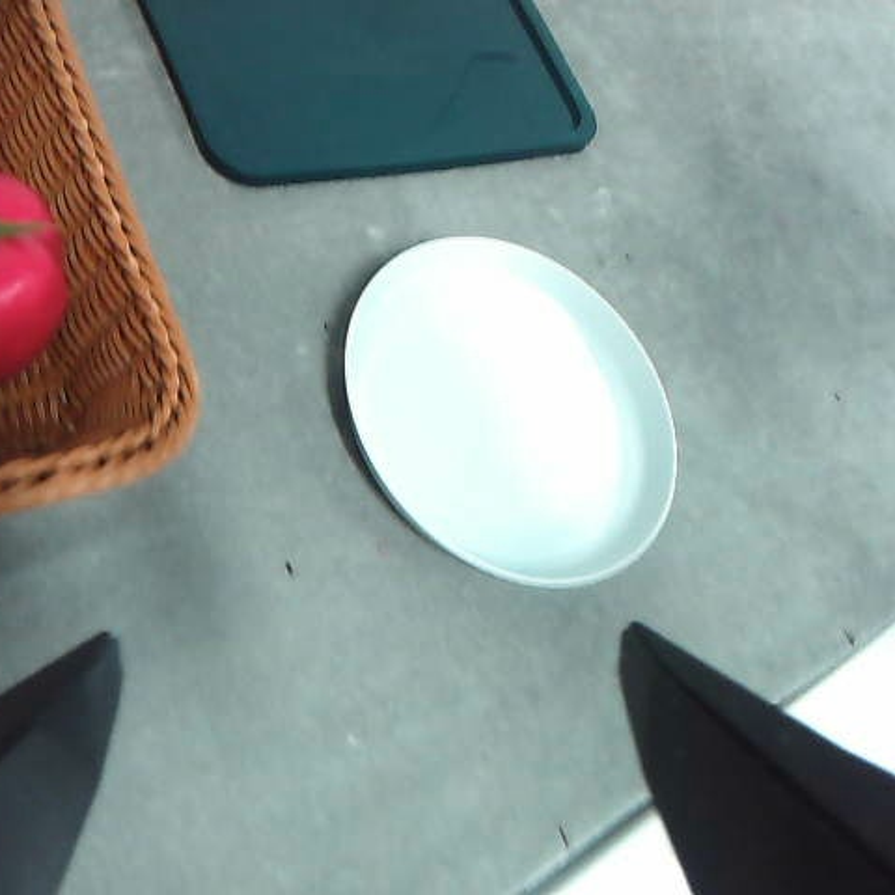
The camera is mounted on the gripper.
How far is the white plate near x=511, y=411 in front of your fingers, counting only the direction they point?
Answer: 31 cm
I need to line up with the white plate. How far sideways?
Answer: 7 cm to the right
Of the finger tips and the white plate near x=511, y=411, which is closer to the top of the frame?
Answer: the white plate near x=511, y=411
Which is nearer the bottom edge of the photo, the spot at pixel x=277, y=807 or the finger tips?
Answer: the spot at pixel x=277, y=807
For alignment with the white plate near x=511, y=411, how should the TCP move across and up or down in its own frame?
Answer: 7 cm to the right, 6 cm down
